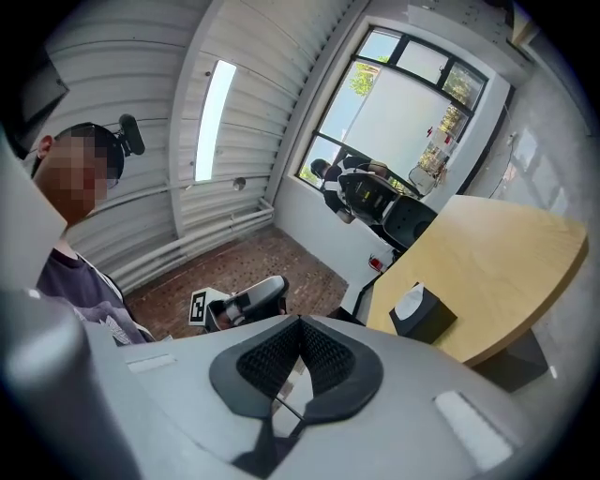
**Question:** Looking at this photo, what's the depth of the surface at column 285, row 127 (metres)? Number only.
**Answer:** 2.04

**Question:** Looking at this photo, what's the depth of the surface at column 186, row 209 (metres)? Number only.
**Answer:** 1.62

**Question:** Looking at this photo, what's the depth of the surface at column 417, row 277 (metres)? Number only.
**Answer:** 0.41

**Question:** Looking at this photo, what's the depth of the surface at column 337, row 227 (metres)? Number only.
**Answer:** 2.52

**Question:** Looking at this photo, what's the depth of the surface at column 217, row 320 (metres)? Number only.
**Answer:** 0.20

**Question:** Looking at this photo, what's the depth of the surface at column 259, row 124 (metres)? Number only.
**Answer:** 1.64

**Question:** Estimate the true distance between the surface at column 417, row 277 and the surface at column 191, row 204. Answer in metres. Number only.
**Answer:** 2.39

